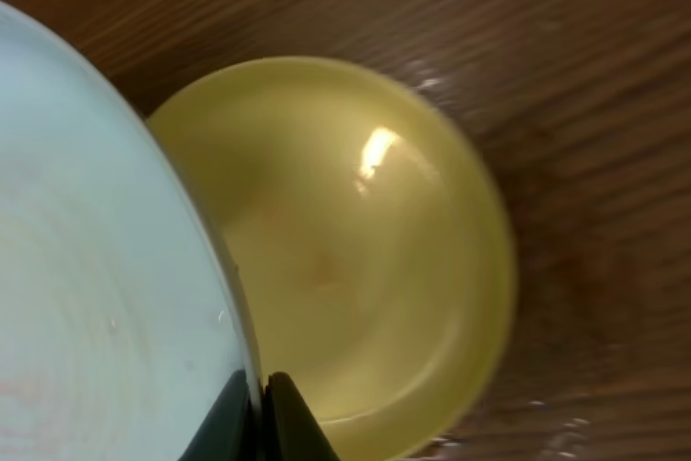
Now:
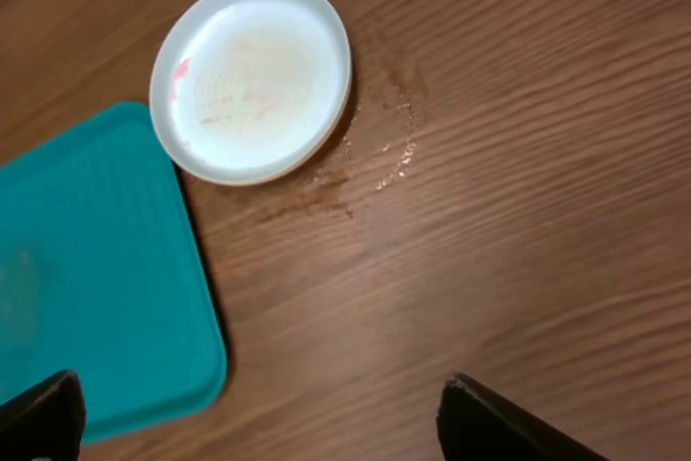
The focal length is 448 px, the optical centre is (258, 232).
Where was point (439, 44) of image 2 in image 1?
[675, 214]
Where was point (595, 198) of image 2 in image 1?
out of view
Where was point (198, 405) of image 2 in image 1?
out of view
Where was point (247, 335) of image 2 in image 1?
out of view
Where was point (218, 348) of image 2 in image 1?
out of view
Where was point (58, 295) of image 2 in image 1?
out of view
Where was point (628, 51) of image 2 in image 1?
out of view
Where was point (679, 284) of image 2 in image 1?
out of view
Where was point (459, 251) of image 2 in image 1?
out of view
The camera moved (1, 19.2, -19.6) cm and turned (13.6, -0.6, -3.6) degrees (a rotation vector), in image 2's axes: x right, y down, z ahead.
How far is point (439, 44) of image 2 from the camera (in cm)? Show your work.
In image 1: (675, 214)
Lens distortion: small
Corrected for the turn = (675, 214) rotated by (-13.6, 0.6, 3.6) degrees = (692, 350)
Disparity in y = 350 - 44 = 306 px
Pixels from centre = 350 - 232 = 118 px
Depth = (focal length * move down - pixels from centre * move ahead) / disparity = (448 * 19.2 - 118 * (-19.6)) / 306 = (8601.6 - (-2312.8)) / 306 = 10914.4 / 306 = 35.7 cm
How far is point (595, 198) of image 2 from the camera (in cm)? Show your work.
In image 1: out of view, so can't triangulate
Estimated depth ≈ 30.7 cm
